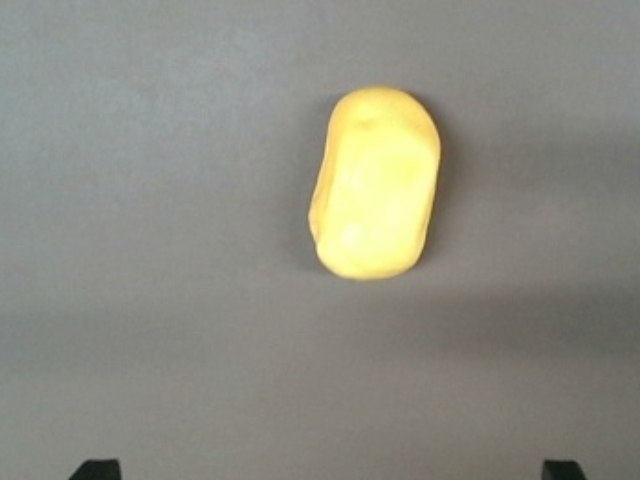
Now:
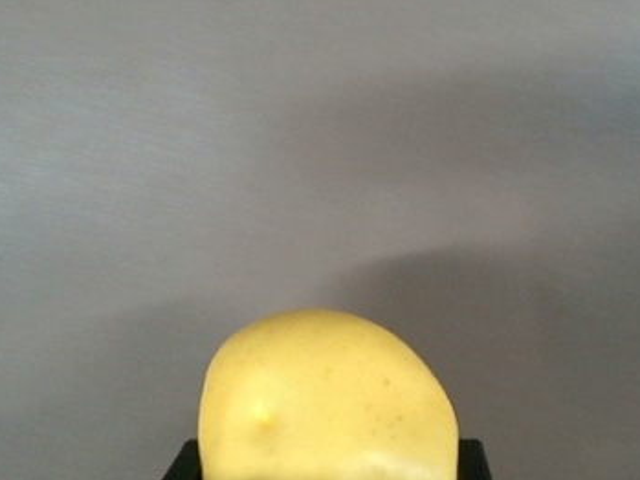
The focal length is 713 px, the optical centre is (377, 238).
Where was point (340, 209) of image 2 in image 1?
[579, 91]
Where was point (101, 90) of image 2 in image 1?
[453, 0]
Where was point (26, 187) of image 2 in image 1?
[399, 50]
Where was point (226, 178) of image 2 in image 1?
[516, 62]
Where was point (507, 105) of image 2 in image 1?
out of view
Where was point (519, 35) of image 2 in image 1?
out of view
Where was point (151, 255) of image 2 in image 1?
[463, 101]
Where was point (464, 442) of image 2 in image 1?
on the gripper
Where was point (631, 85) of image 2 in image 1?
out of view
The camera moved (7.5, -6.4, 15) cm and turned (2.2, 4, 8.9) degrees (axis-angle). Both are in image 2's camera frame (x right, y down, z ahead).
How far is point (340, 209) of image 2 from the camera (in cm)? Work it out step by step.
Same point in image 1: (579, 91)
Lens distortion: small
Without the rotation = (579, 91) rotated by (-2.2, -4, -8.9) degrees = (503, 96)
Parallax in x = 503 - 340 = 163 px
Pixels from centre = 503 - 377 = 126 px
Depth = (focal length * move right - pixels from centre * move ahead) / parallax = (713 * 7.5 - 126 * 15) / 163 = (5347.5 - 1890) / 163 = 3457.5 / 163 = 21.2 cm
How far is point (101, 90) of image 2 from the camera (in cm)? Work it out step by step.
Same point in image 1: (453, 0)
Lens distortion: small
Without the rotation = (453, 0) rotated by (-2.2, -4, -8.9) degrees = (368, 26)
Parallax in x = 368 - 101 = 267 px
Pixels from centre = 368 - 377 = -9 px
Depth = (focal length * move right - pixels from centre * move ahead) / parallax = (713 * 7.5 - (-9) * 15) / 267 = (5347.5 - (-135)) / 267 = 5482.5 / 267 = 20.5 cm
